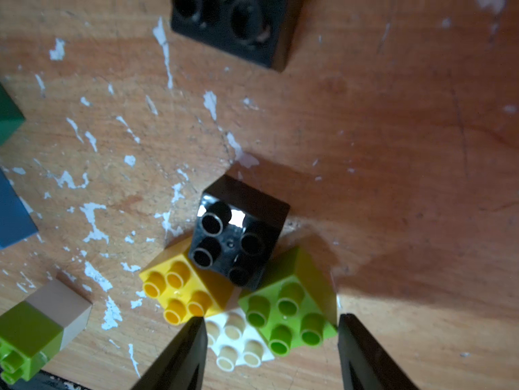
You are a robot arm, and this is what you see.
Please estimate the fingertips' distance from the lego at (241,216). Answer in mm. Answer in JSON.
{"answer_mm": 47}
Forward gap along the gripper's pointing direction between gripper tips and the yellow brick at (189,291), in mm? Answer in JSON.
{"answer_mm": 13}
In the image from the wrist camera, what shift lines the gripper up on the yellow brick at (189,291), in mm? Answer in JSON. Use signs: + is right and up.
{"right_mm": -39, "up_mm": 5}
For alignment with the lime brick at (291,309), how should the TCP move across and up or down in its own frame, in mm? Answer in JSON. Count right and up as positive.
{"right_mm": 7, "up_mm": 8}
